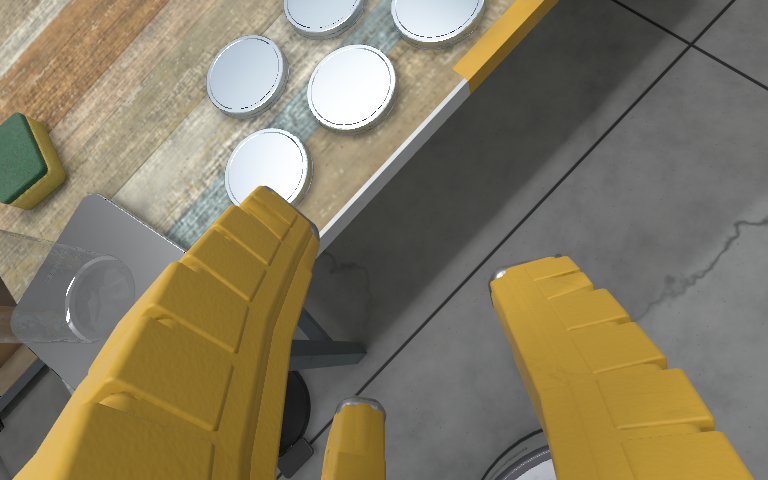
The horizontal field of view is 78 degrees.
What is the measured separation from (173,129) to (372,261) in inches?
29.93

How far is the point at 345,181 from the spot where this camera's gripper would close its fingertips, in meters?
0.327

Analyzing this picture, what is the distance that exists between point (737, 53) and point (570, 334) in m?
1.349

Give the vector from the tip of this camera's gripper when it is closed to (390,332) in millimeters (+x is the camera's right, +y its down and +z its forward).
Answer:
(15, 205, 1045)

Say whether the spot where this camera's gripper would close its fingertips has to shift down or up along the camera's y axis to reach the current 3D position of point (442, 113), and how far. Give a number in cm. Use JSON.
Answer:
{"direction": "up", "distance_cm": 14.2}

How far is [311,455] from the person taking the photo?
1.122 meters

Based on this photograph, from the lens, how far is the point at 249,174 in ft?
1.525

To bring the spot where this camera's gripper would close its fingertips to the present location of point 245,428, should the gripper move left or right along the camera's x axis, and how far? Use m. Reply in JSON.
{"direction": "left", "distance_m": 0.019}

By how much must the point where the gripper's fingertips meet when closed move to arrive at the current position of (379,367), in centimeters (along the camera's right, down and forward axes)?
(-1.2, 28.8, 103.3)

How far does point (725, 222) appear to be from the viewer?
103.5 centimetres

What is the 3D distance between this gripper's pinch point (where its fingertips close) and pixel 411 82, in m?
0.364

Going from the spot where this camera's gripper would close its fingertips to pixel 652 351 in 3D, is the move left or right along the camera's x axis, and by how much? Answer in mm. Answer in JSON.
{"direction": "right", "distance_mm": 47}

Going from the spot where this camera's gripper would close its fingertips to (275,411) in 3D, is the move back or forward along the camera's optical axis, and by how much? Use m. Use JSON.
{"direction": "back", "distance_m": 0.066}

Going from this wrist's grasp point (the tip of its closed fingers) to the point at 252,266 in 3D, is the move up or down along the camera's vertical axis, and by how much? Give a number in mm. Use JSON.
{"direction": "up", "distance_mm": 19}

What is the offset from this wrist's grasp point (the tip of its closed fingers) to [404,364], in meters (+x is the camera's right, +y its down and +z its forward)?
(0.048, 0.277, 1.019)

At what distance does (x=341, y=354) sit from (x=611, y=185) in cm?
73.0

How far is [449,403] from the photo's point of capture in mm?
1106

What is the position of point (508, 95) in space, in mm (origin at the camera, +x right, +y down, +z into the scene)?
(320, -372, 1228)

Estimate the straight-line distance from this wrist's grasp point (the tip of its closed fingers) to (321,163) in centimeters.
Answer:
34.6

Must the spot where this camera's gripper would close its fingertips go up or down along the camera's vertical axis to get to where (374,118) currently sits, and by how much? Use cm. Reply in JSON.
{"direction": "up", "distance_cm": 13.6}
